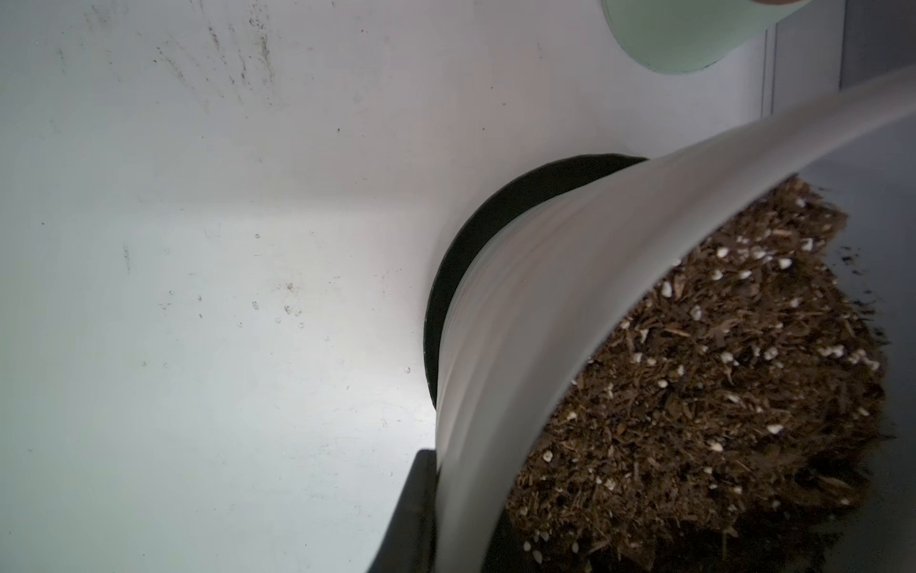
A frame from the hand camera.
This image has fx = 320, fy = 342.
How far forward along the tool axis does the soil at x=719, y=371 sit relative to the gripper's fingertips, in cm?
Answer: 5.0 centimeters
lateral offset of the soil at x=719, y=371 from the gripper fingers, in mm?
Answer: right by 120 millimeters
